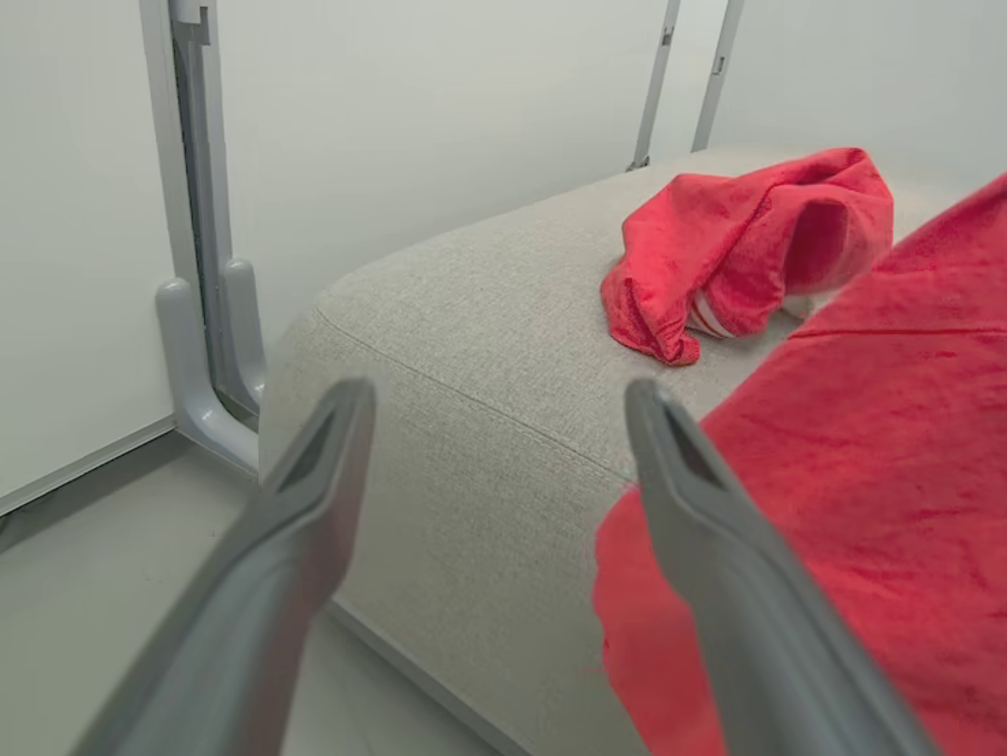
The length of the clothing at pixel [761, 237] is about 21.1 centimeters.
